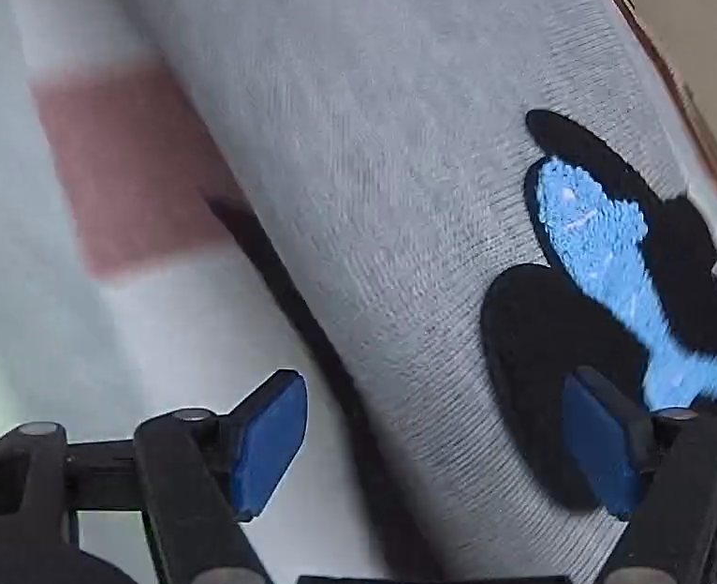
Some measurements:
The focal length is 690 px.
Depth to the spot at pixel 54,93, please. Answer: 8 in
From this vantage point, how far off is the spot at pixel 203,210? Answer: 8 in
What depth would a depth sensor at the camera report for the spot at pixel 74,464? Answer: 3 in
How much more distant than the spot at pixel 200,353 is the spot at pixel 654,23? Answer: 8 in
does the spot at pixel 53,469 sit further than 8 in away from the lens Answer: No
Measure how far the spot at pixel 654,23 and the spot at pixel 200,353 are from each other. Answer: 14 in
